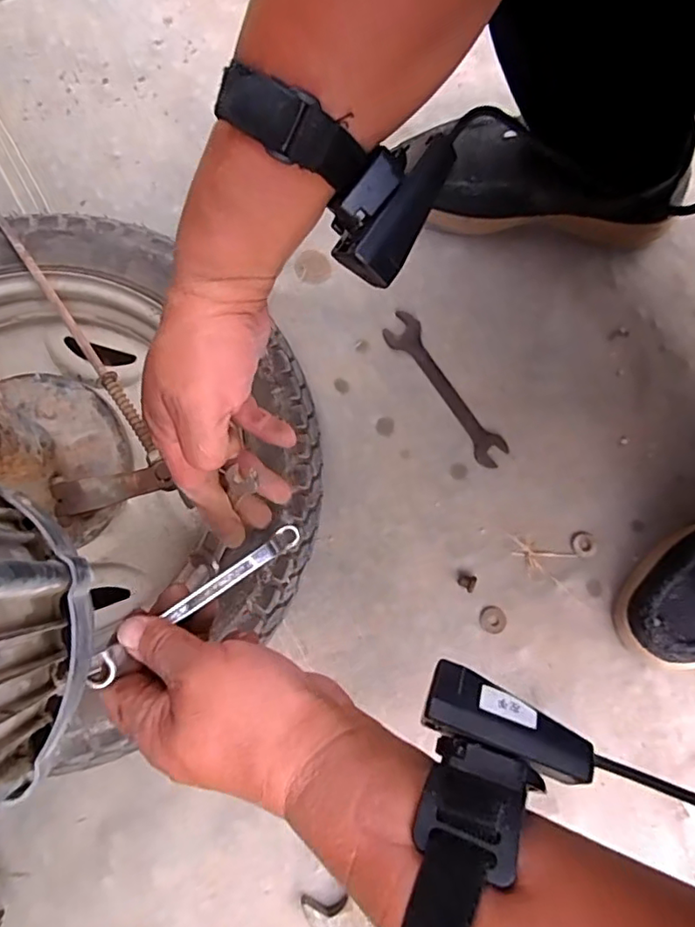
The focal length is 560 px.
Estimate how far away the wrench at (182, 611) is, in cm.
31.4
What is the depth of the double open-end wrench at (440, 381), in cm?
52.2
